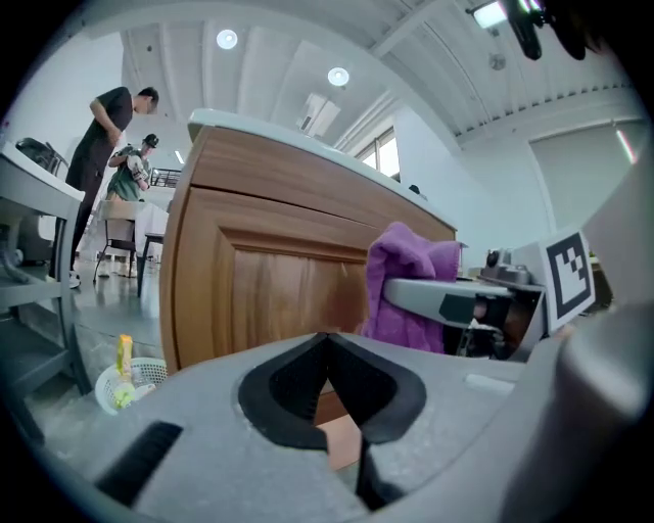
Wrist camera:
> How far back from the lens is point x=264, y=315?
14.3 cm.
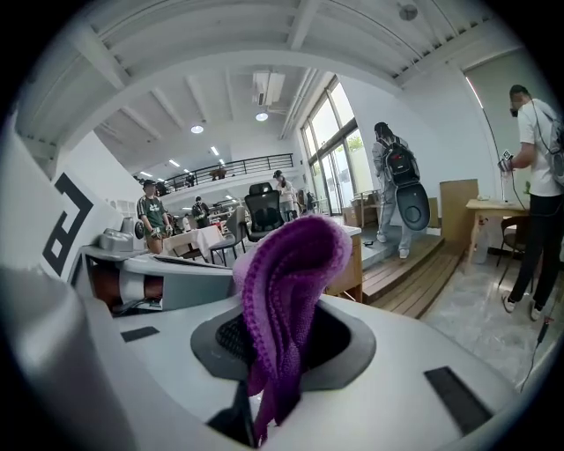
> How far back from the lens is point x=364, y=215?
251.4 cm.
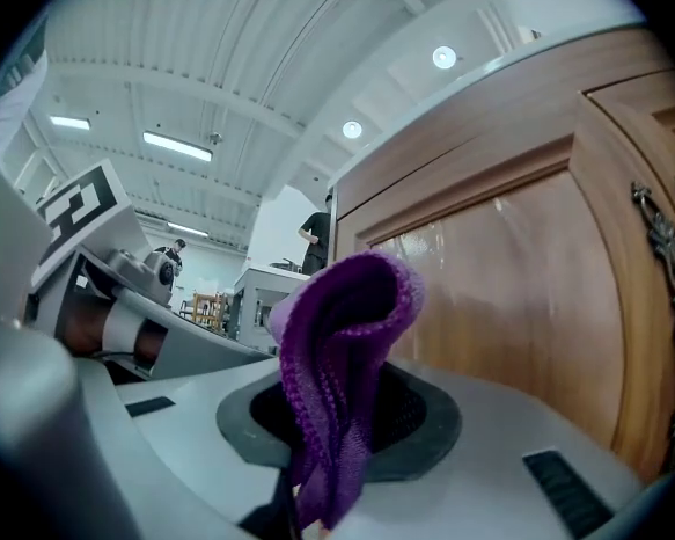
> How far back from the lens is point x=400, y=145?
15.5 cm.
